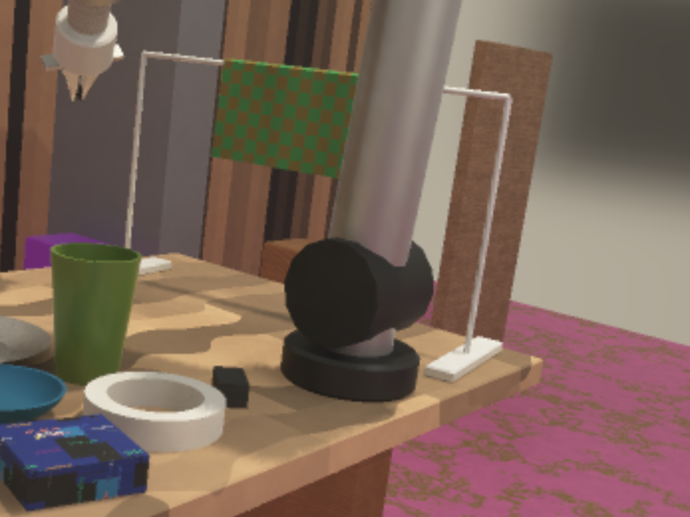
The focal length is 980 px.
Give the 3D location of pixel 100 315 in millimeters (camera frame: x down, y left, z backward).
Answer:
(47, 202, -797)

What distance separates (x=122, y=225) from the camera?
8.481ft

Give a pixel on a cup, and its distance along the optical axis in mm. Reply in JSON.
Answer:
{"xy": [92, 307], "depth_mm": 792}

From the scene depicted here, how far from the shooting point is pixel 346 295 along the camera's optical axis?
86.0cm

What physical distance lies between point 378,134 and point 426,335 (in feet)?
1.161

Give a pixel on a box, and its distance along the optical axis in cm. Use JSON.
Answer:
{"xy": [66, 462], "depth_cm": 59.6}

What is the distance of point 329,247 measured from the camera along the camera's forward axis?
2.838ft

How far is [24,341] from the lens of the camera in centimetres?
87.5

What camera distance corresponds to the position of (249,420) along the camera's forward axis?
2.589ft

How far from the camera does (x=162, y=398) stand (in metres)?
0.788

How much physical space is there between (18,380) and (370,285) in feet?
0.995

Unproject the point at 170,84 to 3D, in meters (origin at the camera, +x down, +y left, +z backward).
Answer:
(-0.437, 0.439, -2.444)

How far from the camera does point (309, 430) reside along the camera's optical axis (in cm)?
78.7

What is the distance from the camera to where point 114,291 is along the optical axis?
0.797 meters

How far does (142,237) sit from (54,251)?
5.813 ft
